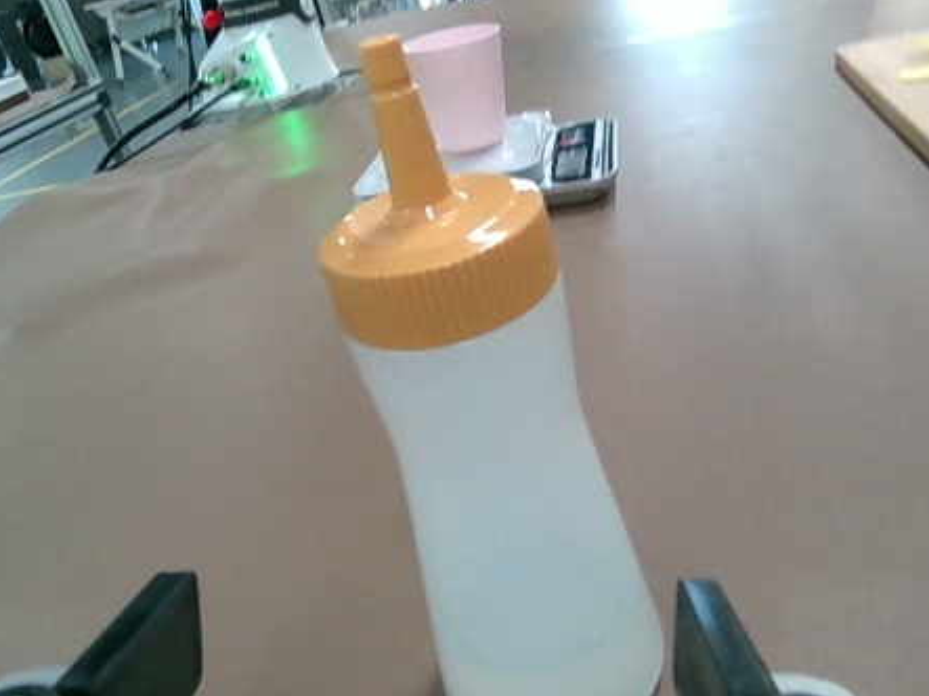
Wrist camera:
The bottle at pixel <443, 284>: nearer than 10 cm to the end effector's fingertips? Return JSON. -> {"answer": true}
